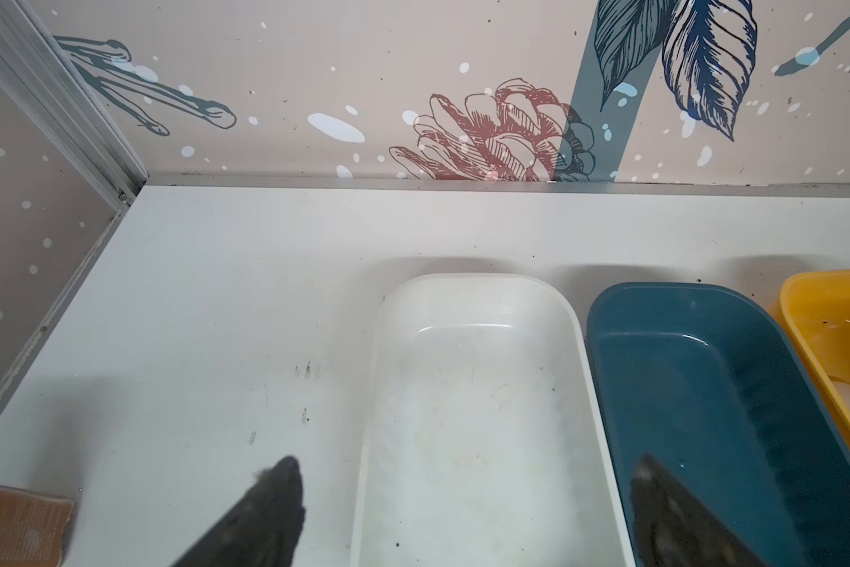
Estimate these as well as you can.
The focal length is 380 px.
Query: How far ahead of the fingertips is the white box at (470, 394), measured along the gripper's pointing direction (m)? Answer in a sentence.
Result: Measured along the approach axis, the fingertips are short of the white box at (470, 394) by 0.181 m.
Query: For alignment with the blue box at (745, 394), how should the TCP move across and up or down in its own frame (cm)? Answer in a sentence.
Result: The alignment correction needed for the blue box at (745, 394) in the gripper frame is 24.9 cm to the right and 16.5 cm down.
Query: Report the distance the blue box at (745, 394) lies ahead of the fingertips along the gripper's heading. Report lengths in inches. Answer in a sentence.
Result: The approach-axis offset between the TCP and the blue box at (745, 394) is 7.3 in.
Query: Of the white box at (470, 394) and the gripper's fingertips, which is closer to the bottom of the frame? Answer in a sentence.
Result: The gripper's fingertips are nearer the bottom of the frame than the white box at (470, 394).
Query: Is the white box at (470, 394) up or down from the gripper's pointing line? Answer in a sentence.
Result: In the gripper's frame, pointing straight at the white box at (470, 394) requires the gripper to move down.
